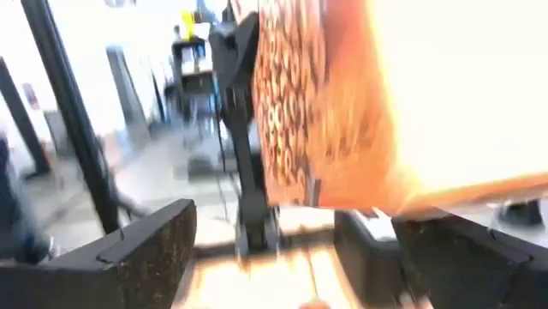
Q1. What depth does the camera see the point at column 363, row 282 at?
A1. 56 cm

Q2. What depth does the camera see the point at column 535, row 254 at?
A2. 6 cm

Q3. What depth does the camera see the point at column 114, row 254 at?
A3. 6 cm

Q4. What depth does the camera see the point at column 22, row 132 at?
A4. 324 cm

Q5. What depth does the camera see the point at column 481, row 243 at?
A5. 7 cm

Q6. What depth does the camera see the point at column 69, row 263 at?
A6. 6 cm

